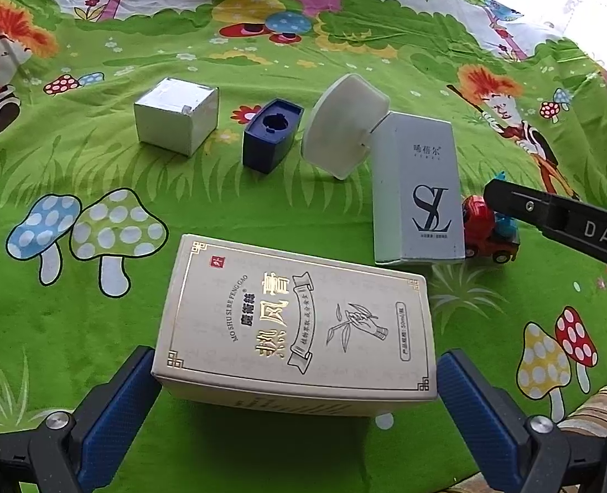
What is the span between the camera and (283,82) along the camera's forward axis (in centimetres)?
29.0

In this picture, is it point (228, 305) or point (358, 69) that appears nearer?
point (228, 305)

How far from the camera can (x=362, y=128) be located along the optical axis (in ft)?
0.686

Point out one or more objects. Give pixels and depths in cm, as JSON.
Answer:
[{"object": "white rounded container", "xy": [343, 124], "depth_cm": 20.6}, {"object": "bright green cartoon cloth", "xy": [28, 300], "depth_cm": 13.4}, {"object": "silver-white cube box", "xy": [177, 115], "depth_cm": 18.8}, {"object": "cream ointment box", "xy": [295, 322], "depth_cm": 10.7}, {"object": "small dark blue box", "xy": [271, 134], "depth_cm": 20.6}]

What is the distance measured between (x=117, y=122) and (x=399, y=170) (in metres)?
0.206

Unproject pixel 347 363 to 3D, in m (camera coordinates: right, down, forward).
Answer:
(0.014, 0.037, 0.104)

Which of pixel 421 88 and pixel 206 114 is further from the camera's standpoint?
pixel 421 88

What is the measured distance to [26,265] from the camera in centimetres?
14.3

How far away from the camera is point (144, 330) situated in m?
0.148

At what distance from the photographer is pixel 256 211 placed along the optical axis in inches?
7.93

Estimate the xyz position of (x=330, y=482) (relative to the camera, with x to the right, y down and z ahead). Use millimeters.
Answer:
(13, 107, 127)

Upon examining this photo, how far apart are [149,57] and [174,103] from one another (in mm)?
157

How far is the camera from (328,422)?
0.470 ft

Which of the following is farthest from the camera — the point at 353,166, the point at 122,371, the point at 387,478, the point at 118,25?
the point at 118,25

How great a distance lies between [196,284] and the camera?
10.6 cm

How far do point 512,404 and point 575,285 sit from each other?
0.243 m

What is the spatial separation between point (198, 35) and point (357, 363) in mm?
371

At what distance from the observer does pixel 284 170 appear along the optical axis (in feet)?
0.734
